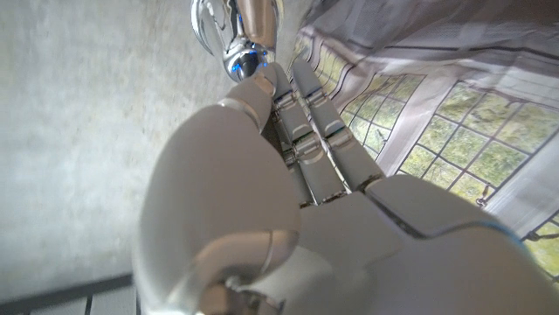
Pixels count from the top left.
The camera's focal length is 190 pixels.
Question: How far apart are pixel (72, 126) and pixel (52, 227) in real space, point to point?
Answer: about 0.441 meters

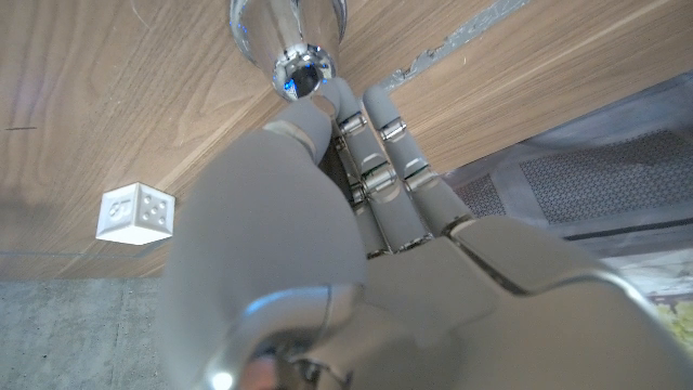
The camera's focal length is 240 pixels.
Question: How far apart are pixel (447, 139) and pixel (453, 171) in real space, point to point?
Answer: about 0.117 meters

